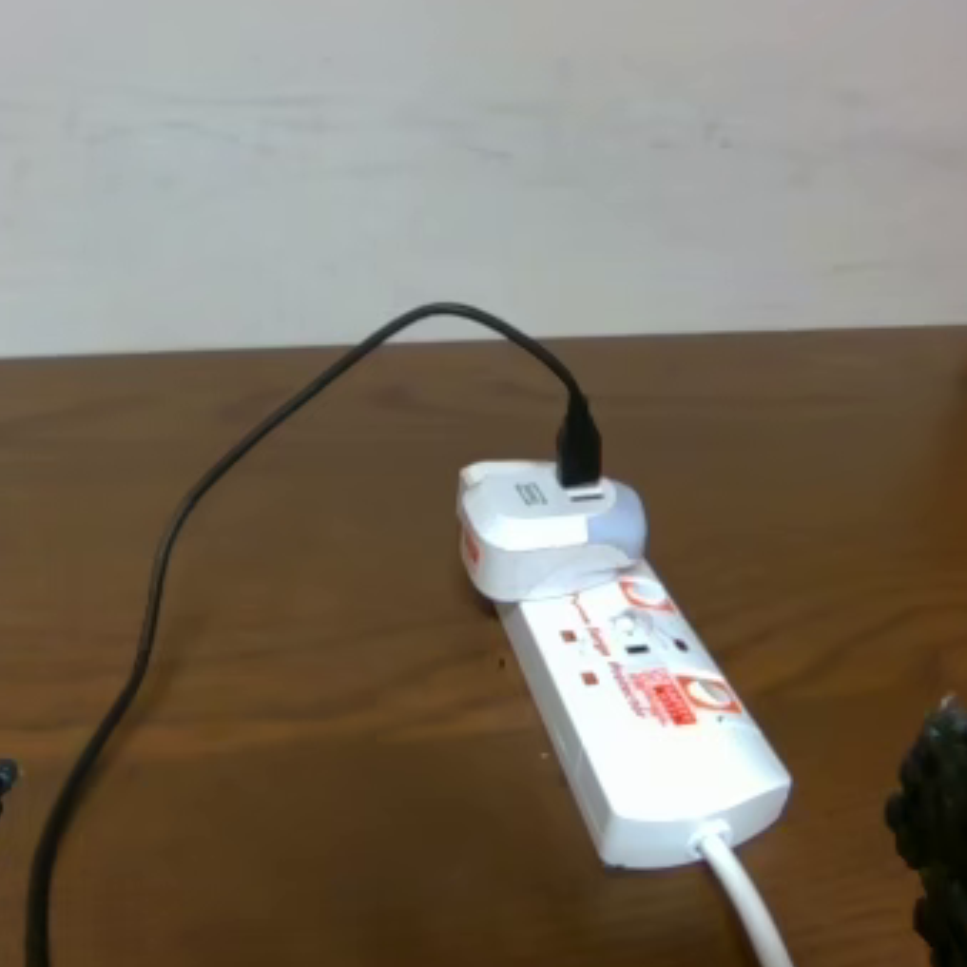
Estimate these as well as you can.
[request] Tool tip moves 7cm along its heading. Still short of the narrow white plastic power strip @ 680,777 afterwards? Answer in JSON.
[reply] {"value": true}
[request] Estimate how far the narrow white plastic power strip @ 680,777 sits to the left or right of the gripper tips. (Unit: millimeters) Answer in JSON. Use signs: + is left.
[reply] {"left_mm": -82}
